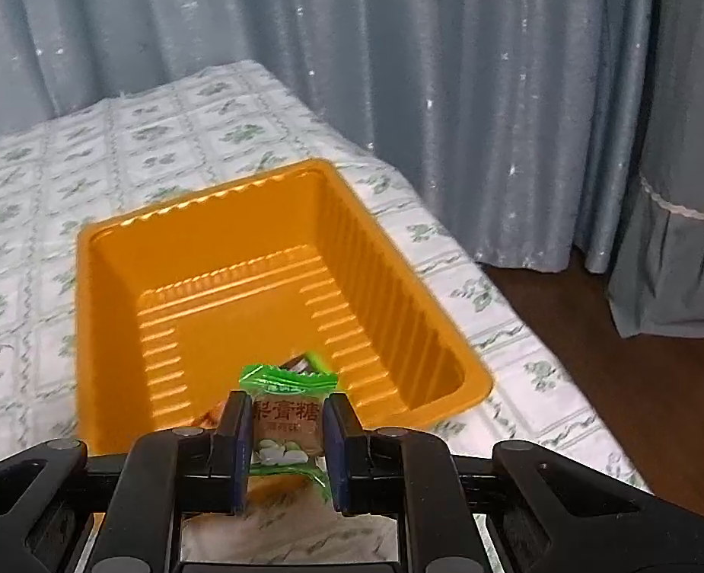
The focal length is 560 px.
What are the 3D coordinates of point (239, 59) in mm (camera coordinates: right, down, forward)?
(-181, -378, 883)

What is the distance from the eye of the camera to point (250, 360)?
400 millimetres

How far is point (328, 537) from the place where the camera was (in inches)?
11.63

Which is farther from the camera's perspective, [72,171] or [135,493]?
[72,171]

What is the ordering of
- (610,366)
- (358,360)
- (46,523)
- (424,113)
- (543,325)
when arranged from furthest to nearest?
(543,325)
(610,366)
(424,113)
(358,360)
(46,523)

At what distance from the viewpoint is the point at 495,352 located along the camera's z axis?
0.384 metres

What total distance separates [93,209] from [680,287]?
1304mm

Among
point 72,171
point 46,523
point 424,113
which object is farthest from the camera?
point 424,113

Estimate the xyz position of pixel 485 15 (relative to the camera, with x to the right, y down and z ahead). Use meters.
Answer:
(0.298, -0.569, 1.097)

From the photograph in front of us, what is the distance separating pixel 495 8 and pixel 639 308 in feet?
2.656

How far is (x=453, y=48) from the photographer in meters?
1.059

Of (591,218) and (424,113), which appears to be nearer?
(424,113)

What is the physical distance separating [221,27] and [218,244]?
54.3 centimetres

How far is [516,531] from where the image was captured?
0.253 feet

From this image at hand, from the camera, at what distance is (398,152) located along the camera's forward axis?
1.141 meters

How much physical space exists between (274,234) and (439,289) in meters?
0.147

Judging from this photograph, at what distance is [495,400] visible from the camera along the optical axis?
0.356m

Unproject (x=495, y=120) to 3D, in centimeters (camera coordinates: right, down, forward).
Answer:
(34.6, -38.6, 128.3)

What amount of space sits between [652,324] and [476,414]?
1.228 m

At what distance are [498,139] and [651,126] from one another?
38.3 cm

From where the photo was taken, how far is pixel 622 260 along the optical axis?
137.8 centimetres

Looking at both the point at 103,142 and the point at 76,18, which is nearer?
the point at 103,142

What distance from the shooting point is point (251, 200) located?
46.1 centimetres
